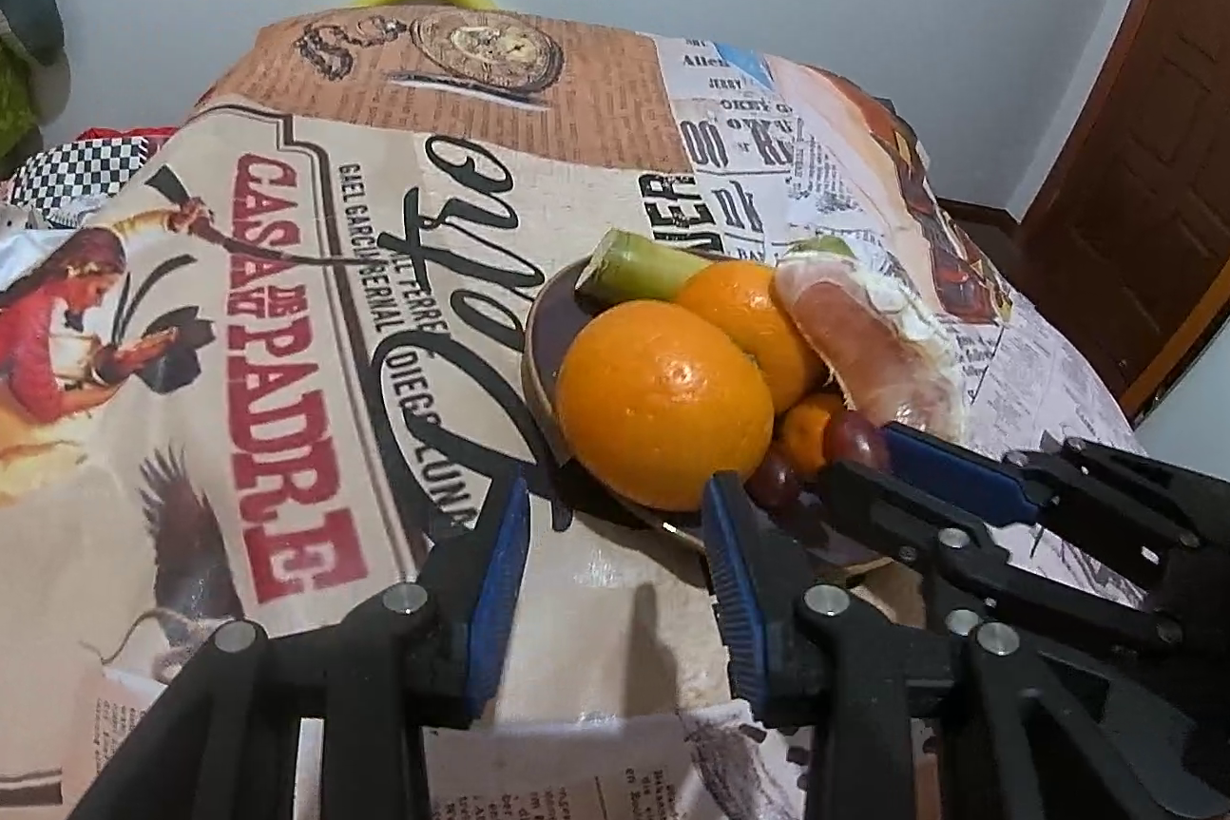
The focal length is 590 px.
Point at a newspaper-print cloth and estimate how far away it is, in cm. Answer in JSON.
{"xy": [256, 385], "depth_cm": 18.8}
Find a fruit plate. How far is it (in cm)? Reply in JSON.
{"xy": [562, 313], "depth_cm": 23.8}
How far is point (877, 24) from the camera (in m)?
1.258
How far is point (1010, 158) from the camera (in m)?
1.719
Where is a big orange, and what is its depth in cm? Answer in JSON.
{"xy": [663, 402], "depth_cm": 15.1}
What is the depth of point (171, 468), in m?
0.153
